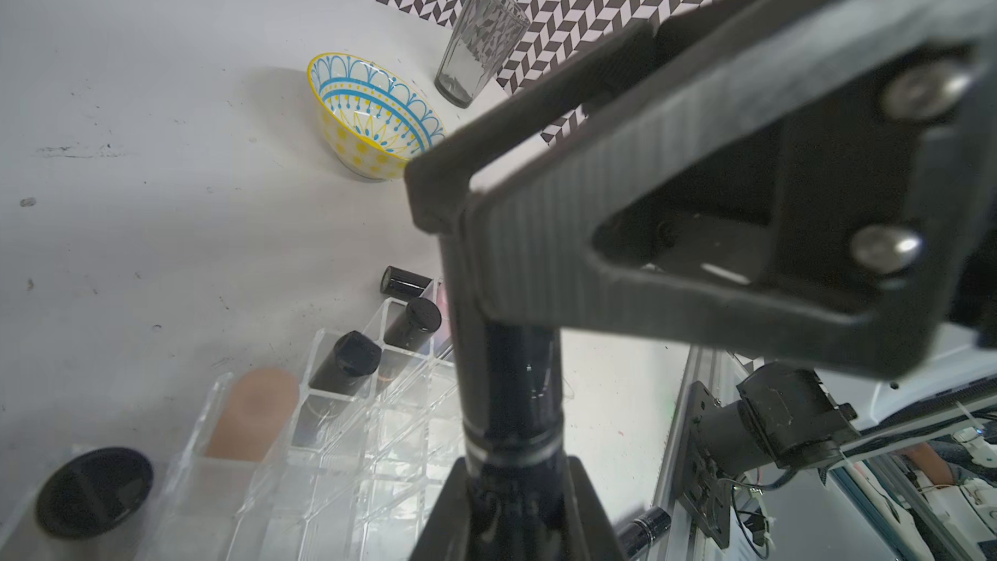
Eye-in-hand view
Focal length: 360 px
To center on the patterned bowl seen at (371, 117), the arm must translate left.
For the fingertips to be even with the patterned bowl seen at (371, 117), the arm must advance 12.5 in.
